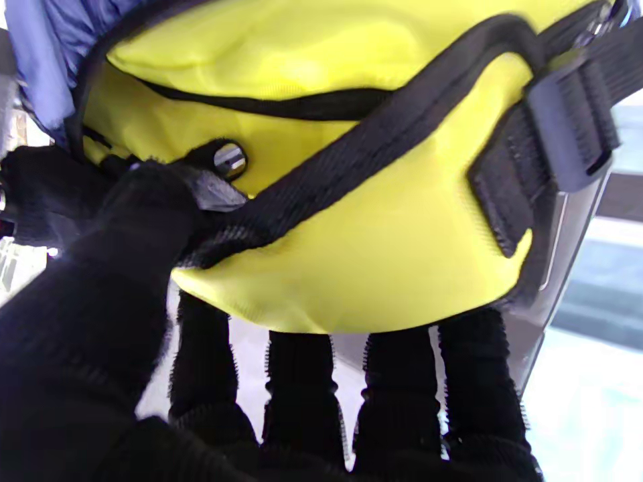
What's the camera's distance to the point at column 517, row 357? Answer in cm. Format: JSON
=> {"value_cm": 46.4}
Report the depth difference of the point at column 552, row 326 with respect to the point at column 16, row 89. Answer in cm. Format: JSON
=> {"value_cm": 30.0}
From where this photo was taken, how far away is the point at column 602, row 350? Answer in cm. Format: JSON
=> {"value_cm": 41.1}
Give me the range from the camera to the point at column 640, row 150. Answer in cm. Format: JSON
=> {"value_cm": 40.4}
How far is the point at column 608, row 233 from me, looking through this camera? Answer in cm. Format: JSON
=> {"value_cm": 41.6}
From the camera, how far is the point at column 602, row 201? Answer in cm. Format: JSON
=> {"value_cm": 42.2}
Please compute the straight-line distance between the point at column 640, row 150 and the point at column 552, row 326. Answer in cm. Format: JSON
=> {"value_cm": 22.5}
Estimate, in the real 3D scene, the distance from the point at column 16, row 89 to the point at column 517, row 357. Answer in cm. Format: JSON
=> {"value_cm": 53.4}
